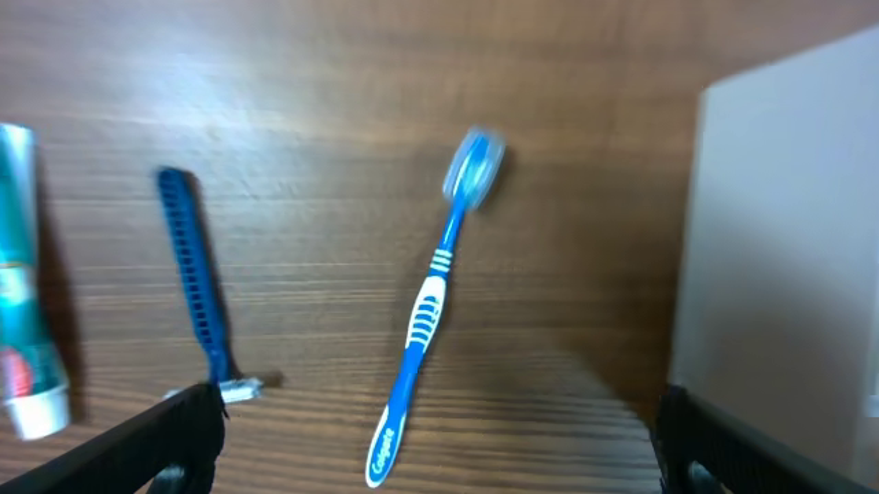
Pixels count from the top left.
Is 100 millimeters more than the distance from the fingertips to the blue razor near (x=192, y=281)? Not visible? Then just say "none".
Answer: nope
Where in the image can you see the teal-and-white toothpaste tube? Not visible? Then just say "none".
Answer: (x=21, y=275)
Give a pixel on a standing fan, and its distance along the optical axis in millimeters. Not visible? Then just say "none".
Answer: none
